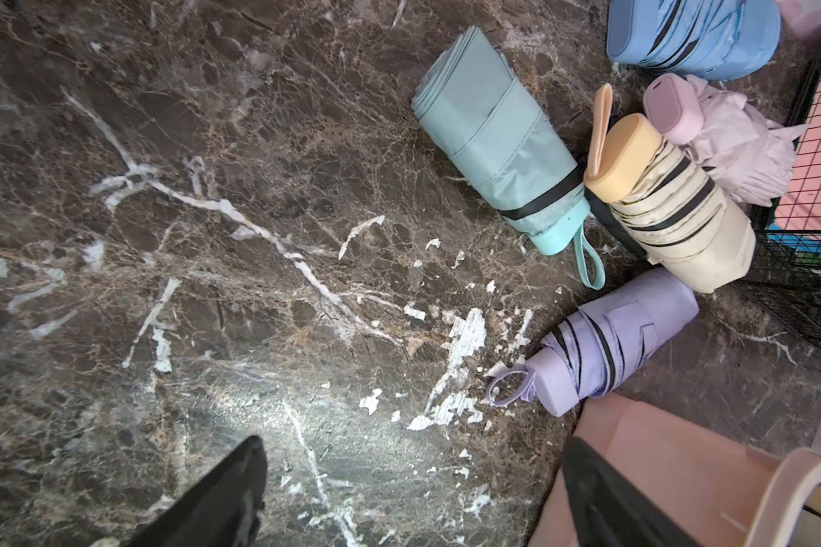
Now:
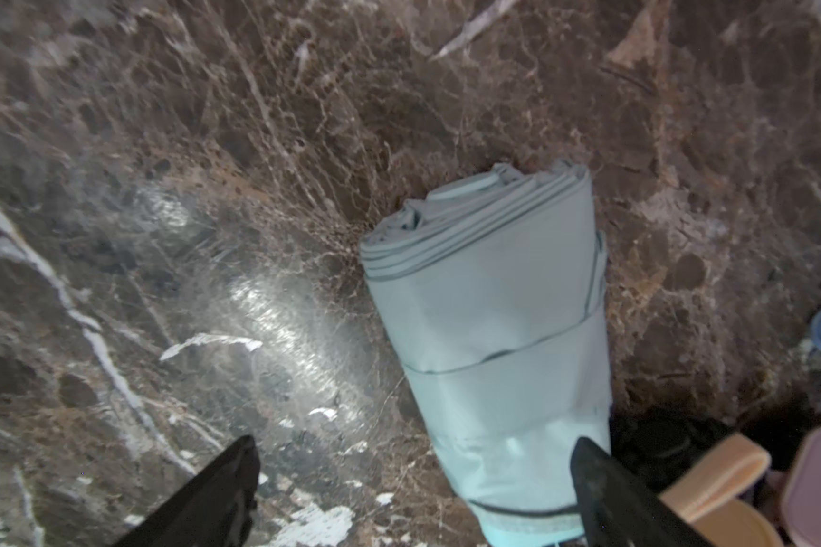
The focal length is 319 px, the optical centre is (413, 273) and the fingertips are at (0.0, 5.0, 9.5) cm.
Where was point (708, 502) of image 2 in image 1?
[604, 118]
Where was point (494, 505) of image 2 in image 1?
[538, 198]
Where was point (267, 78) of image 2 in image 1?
[332, 73]
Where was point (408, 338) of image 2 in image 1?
[453, 131]
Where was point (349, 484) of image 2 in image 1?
[468, 288]
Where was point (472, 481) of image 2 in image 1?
[518, 188]
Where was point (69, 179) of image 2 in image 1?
[264, 172]
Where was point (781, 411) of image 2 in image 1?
[631, 107]
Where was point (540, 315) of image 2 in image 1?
[495, 85]
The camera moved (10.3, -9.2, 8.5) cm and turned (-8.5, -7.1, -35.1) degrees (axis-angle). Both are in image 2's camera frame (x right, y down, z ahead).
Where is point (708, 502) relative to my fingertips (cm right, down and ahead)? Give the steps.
Match in image 1: (604, 118)
Lens distortion: small, but non-square pixels can throw off triangulation
Estimated depth ≈ 9.9 cm
Right of the camera ≈ 9.2 cm
Down from the camera ≈ 6.7 cm
Offset = (right, down, depth) - fingertips = (9.2, 6.7, 9.9) - (0.0, 5.0, 9.5) = (9.2, 1.7, 0.4) cm
Would the fingertips close on that exact spot? no
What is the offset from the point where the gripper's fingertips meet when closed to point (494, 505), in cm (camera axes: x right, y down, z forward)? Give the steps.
Match in image 1: (538, 198)
Lens distortion: small, but non-square pixels can throw off triangulation
Estimated depth ≈ 11.8 cm
Right of the camera ≈ 3.0 cm
Down from the camera ≈ 8.1 cm
Offset = (right, down, depth) - fingertips = (3.0, 8.1, 11.8) - (0.0, 5.0, 9.5) = (3.0, 3.1, 2.3) cm
Would the fingertips close on that exact spot? no
